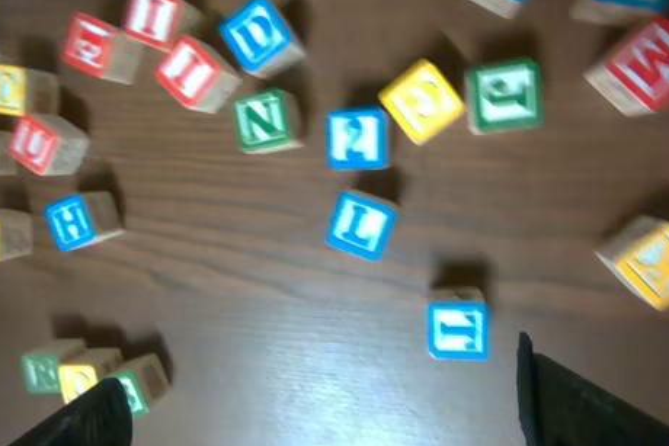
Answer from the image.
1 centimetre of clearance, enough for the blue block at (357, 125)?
no
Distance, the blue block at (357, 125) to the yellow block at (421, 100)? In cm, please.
3.4
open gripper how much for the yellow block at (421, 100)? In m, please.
0.030
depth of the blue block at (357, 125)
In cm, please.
24.6
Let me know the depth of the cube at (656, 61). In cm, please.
20.8
